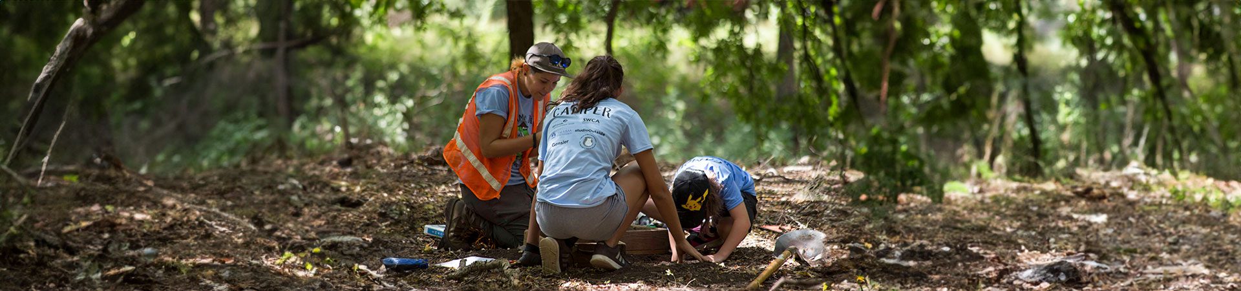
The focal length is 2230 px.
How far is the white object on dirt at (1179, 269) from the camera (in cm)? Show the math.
Edges: (1142, 272), (1207, 268)
Real span ≈ 35.4 cm
Apparent span = √((1207 − 1142)² + (272 − 268)²) = 65 px
Distance from the camera = focal length × real span ÷ apparent span = 2230 × 35.4 ÷ 65 = 1214.5 cm
